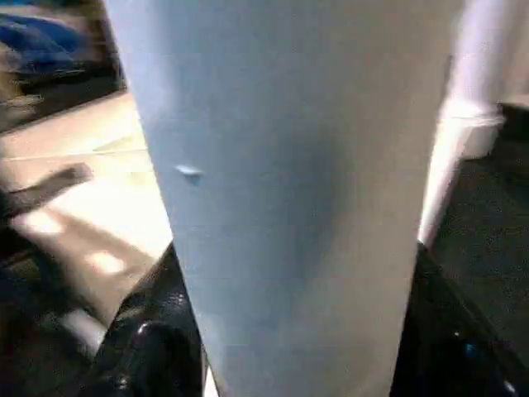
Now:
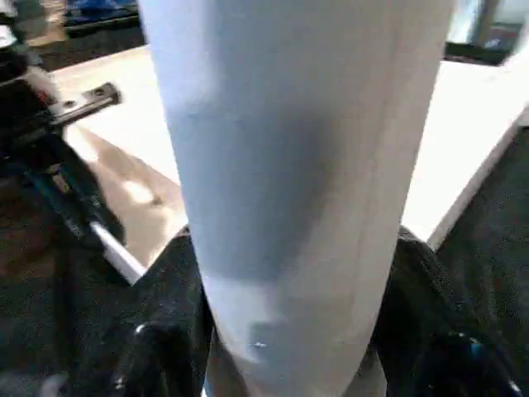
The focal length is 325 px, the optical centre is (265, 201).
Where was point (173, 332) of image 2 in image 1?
on the gripper
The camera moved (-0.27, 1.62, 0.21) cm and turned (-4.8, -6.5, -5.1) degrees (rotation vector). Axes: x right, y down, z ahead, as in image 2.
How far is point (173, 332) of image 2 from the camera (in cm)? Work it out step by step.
In image 1: it moves with the camera, so can't triangulate
Depth by eye ≈ 6.5 cm
